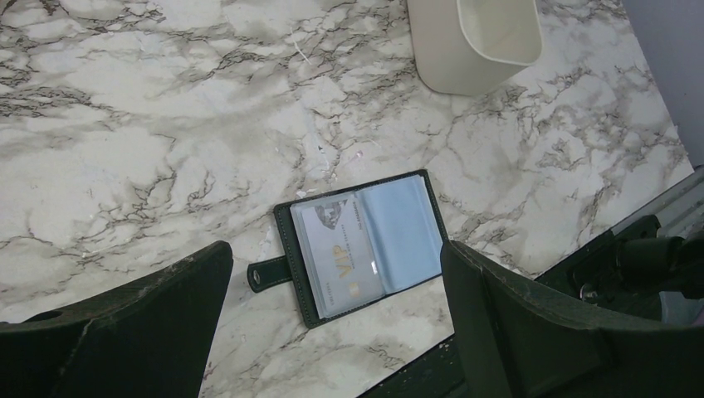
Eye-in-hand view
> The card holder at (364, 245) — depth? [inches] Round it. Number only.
12
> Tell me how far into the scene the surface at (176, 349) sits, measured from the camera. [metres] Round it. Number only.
0.10
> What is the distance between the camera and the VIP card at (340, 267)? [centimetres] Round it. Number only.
30
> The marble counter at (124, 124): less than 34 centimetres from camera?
yes
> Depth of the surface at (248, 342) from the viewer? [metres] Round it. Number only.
0.27
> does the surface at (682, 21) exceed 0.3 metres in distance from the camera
yes
